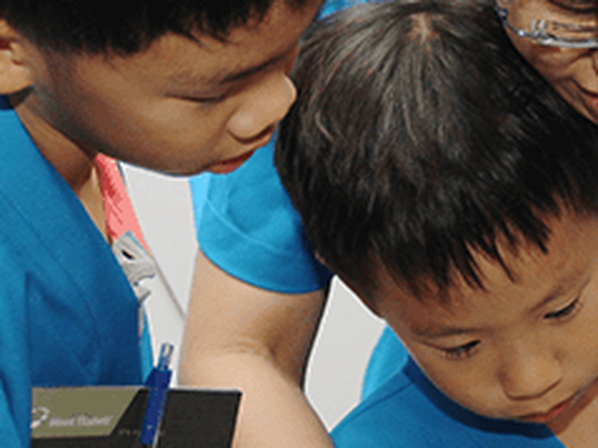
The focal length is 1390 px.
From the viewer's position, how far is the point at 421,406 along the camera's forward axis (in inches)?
44.2

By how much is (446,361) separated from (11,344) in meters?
0.38

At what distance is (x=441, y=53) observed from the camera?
99cm

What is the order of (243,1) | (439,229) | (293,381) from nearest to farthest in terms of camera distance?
(243,1) → (439,229) → (293,381)

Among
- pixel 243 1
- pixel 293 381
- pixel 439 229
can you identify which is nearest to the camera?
pixel 243 1

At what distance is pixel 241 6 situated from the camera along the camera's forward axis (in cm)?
73

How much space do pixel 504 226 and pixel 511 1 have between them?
6.0 inches

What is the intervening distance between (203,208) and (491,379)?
11.9 inches

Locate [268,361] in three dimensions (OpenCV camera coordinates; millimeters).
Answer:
(-25, 115, 1156)

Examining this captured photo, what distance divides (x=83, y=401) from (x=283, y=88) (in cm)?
21

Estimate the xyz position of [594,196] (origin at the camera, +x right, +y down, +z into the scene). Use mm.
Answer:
(216, -20, 1016)

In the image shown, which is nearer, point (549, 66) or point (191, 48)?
point (191, 48)

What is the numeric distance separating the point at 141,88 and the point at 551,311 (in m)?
0.38

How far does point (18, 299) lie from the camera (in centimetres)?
75

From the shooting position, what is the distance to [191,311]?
1.18m

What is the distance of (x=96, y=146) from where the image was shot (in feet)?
2.63

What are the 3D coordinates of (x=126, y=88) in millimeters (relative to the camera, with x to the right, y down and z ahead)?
(-91, -71, 744)

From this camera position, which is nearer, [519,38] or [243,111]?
[243,111]

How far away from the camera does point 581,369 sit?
3.31ft

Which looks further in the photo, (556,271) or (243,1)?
(556,271)

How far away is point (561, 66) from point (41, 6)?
38 cm

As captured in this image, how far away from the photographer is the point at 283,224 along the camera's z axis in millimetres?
1117

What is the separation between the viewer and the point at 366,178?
0.98 meters
